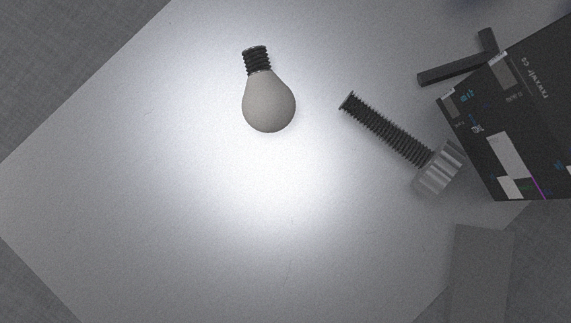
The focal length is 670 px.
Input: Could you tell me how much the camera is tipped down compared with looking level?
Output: Around 86°.
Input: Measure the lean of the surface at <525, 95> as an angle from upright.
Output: Around 1°.
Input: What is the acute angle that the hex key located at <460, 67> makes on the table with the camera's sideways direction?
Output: Around 19°.
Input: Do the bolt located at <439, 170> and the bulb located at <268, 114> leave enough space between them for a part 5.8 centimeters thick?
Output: No.
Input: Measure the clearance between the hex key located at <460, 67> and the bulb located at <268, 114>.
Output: Around 8.3 centimeters.
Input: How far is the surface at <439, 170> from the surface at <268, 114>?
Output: Around 10.9 centimeters.
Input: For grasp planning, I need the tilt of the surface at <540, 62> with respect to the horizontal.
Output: Around 0°.
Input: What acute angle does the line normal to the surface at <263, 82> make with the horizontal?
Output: Around 62°.
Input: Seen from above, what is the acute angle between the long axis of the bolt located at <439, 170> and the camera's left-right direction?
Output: Around 37°.
